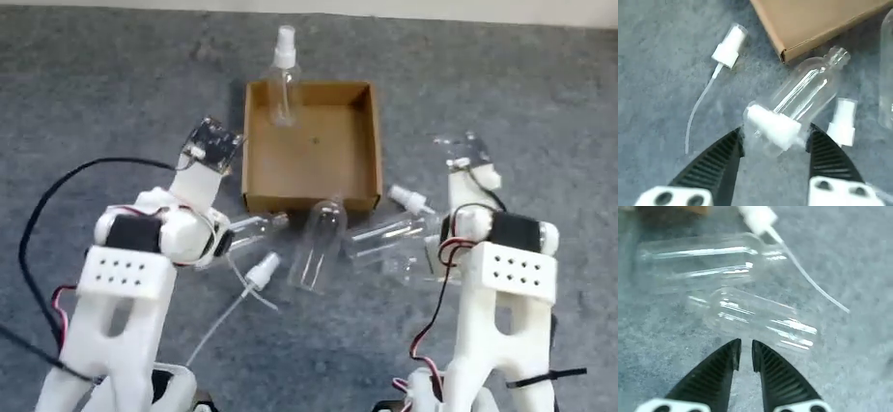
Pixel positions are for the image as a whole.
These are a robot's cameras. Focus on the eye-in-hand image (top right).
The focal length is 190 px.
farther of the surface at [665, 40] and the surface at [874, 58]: the surface at [665, 40]
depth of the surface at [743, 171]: 0.206 m
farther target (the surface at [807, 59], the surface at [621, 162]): the surface at [621, 162]
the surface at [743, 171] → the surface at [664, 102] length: 0.120 m
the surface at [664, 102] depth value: 0.225 m
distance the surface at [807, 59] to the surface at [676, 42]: 0.146 m
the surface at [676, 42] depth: 0.221 m
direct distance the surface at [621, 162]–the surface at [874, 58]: 0.303 m
